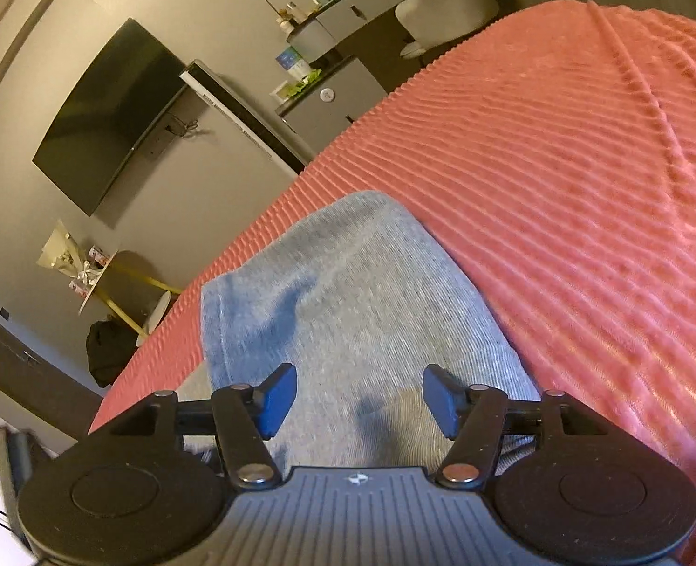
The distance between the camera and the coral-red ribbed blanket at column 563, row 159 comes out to 0.221 meters.
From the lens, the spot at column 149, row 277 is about 1.939 meters away.
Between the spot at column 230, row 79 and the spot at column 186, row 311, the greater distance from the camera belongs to the spot at column 230, row 79.
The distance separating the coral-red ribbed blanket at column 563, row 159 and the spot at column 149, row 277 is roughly 2.236 meters.
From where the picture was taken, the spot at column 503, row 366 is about 0.146 meters away.
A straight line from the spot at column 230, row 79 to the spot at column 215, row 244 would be 0.974 meters long.
